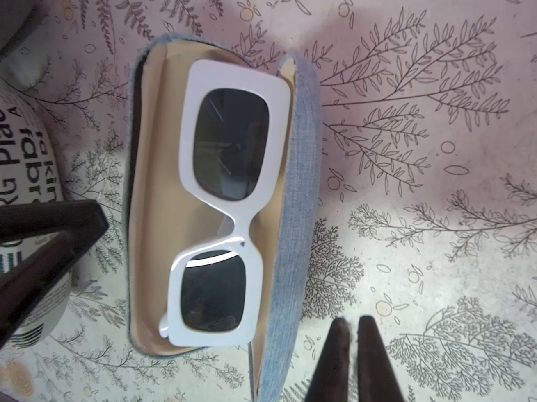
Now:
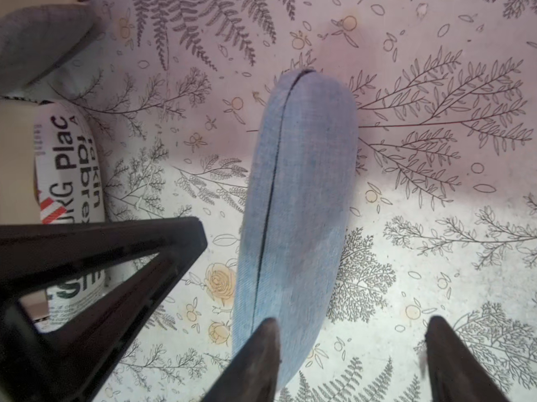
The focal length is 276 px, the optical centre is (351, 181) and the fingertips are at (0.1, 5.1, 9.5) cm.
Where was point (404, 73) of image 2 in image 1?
[362, 42]
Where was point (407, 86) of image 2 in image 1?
[367, 56]
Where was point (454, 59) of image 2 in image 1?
[418, 22]
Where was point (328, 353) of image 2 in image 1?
[298, 352]
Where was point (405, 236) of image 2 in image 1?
[371, 226]
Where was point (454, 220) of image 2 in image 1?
[424, 207]
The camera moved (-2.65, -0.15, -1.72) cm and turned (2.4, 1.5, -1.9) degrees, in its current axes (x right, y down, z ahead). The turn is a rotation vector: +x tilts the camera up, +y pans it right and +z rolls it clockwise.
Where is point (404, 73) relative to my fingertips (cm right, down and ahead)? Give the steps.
In image 1: (362, 42)
Lens distortion: small
Corrected for the turn = (362, 42) rotated by (-2.4, -1.5, 1.9) degrees = (359, 57)
Shift in x = 359 − 404 = -45 px
Pixels from centre = 359 − 351 = 8 px
Depth = (focal length × move right − pixels from centre × move ahead) ÷ shift = (276 × (-2.65) − 8 × (-1.72)) ÷ (-45) = (-731.4 − (-13.76)) ÷ (-45) = -717.64 ÷ (-45) = 15.9 cm
Right of the camera ≈ 3.0 cm
Down from the camera ≈ -5.8 cm
From the fingertips = (right, down, depth) − fingertips = (3.0, -5.8, 15.9) − (0.1, 5.1, 9.5) = (2.9, -10.9, 6.4) cm
If I closed now, would that point be between the fingertips? no
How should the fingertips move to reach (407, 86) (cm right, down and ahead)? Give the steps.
In image 1: (367, 56)
Lens distortion: small
Corrected for the turn = (367, 56) rotated by (-2.4, -1.5, 1.9) degrees = (363, 70)
Shift in x = 363 − 407 = -44 px
Pixels from centre = 363 − 351 = 12 px
Depth = (focal length × move right − pixels from centre × move ahead) ÷ shift = (276 × (-2.65) − 12 × (-1.72)) ÷ (-44) = (-731.4 − (-20.64)) ÷ (-44) = -710.76 ÷ (-44) = 16.2 cm
Right of the camera ≈ 3.3 cm
Down from the camera ≈ -5.2 cm
From the fingertips = (right, down, depth) − fingertips = (3.3, -5.2, 16.2) − (0.1, 5.1, 9.5) = (3.2, -10.3, 6.7) cm
If I closed now, would that point be between the fingertips? no
